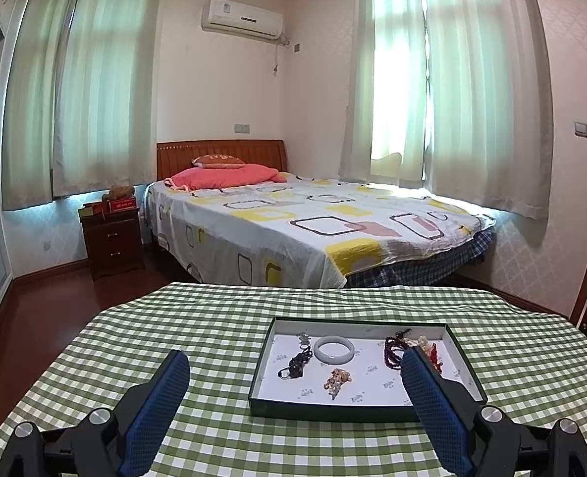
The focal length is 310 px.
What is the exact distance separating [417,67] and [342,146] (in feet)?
3.170

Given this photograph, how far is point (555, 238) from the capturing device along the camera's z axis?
4.357ft

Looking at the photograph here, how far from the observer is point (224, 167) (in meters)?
2.389

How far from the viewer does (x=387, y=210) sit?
4.819ft

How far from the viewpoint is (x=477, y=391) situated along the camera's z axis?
1.124ft

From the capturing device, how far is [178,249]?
1.721 meters

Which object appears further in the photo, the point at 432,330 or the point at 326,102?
the point at 326,102

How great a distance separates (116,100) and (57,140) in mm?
581

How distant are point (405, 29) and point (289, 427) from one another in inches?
96.57

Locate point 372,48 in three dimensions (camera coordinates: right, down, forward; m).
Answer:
(0.611, -1.526, 2.011)

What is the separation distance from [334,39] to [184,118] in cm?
155.8

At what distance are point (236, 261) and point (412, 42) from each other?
1942 millimetres

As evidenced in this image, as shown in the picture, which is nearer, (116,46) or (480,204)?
(480,204)

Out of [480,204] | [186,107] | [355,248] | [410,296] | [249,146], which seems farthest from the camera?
[249,146]

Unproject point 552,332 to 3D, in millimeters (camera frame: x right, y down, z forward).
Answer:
(618, 201, 501)

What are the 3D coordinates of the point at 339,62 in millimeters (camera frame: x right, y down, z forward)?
(406, -1612, 2406)

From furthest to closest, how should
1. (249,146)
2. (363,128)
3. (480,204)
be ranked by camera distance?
(249,146)
(363,128)
(480,204)

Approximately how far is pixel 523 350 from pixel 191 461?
61.9 centimetres

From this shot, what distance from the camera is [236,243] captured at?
1145 millimetres

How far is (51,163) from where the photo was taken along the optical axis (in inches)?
67.21

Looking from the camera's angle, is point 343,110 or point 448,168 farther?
point 343,110

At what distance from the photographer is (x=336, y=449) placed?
11.72 inches

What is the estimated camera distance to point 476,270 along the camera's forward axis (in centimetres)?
177.9
